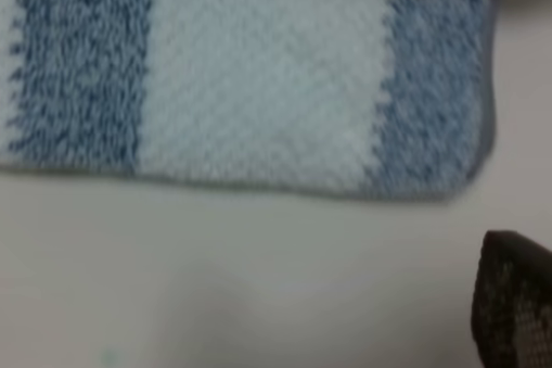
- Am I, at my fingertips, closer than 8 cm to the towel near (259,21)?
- no
